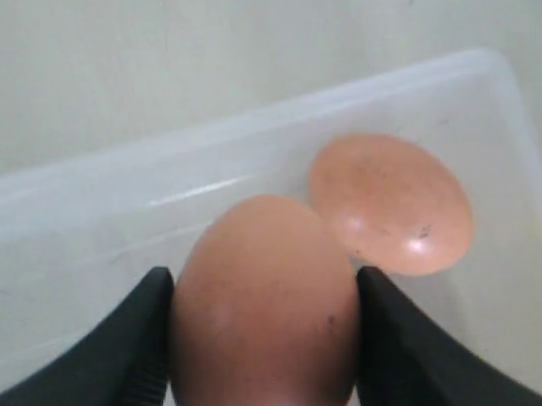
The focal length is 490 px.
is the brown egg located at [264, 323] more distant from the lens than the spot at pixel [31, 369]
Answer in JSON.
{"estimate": false}

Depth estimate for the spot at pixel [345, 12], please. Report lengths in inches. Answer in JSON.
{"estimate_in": 9}

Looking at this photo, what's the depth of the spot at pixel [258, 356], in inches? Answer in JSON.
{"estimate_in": 4}

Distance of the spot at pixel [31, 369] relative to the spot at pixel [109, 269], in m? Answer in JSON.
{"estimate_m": 0.04}

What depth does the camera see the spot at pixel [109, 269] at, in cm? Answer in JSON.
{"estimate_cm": 19}

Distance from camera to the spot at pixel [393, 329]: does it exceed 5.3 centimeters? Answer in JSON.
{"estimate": true}

